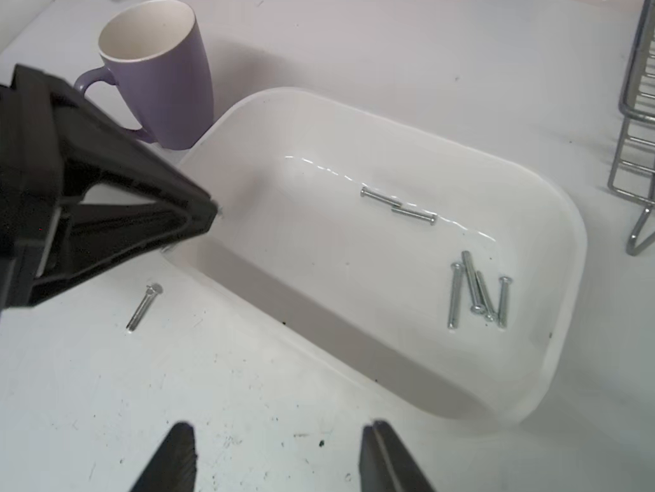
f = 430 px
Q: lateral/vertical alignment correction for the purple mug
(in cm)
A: The move is 8.3 cm left and 3.1 cm up.
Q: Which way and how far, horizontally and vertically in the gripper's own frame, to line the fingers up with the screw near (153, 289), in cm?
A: To line the gripper up with the screw near (153, 289) in its own frame, it should move 9.3 cm left and 11.3 cm down.
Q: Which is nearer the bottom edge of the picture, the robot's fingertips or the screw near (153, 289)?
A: The robot's fingertips are closer to the bottom edge than the screw near (153, 289).
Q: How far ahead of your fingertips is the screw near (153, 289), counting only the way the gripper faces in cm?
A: About 19.6 cm.
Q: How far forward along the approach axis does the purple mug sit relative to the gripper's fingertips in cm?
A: Approx. 26.5 cm.
